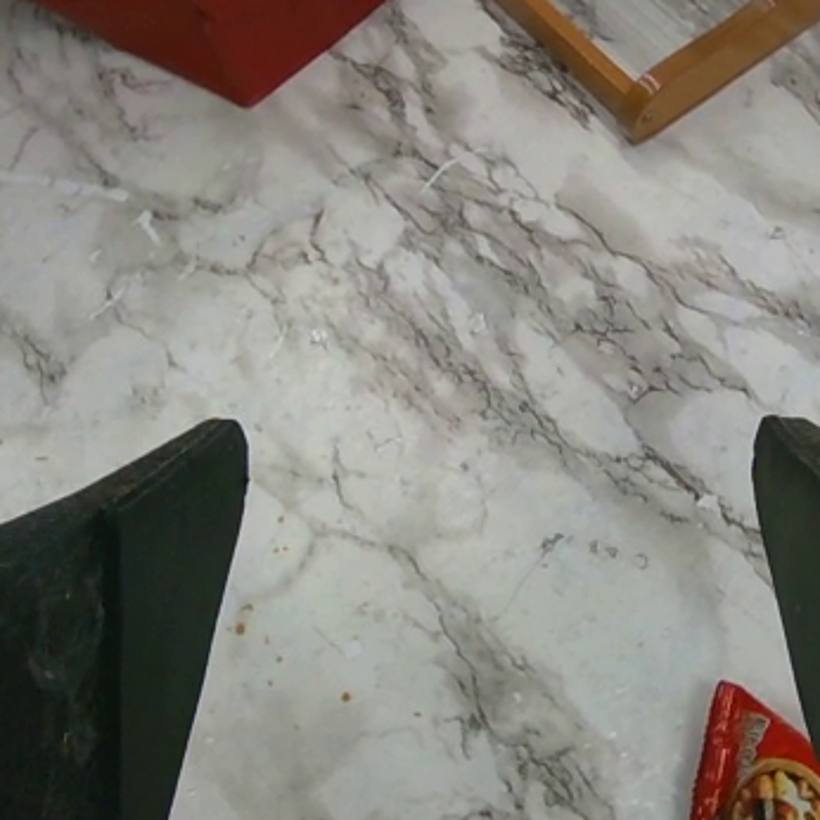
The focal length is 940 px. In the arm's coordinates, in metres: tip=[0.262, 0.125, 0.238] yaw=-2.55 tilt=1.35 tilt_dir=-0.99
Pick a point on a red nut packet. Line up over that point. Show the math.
Red nut packet: at (766, 806)
Spot straight below the gripper: (487, 640)
Error right in the picture ≈ 0.090 m
Error up in the picture ≈ -0.057 m
Picture right, in the arm's axes = (cos(yaw), sin(yaw)) = (cos(-2.55), sin(-2.55)) = (-0.830, -0.558)
Picture up, in the arm's axes = (-sin(yaw), cos(yaw)) = (0.558, -0.830)
Move = error right · picture right + error up · picture up = 0.090 · (-0.830, -0.558) + (-0.057) · (0.558, -0.830) = (-0.107, -0.003) m
Goal = tip + move = (0.262, 0.125) + (-0.107, -0.003) = (0.155, 0.122) m
Distance to move = √((-0.107)² + (-0.003)²) = 0.107 m
Already lined up (within 0.02 m)? 0.107 ≥ 0.02, so no
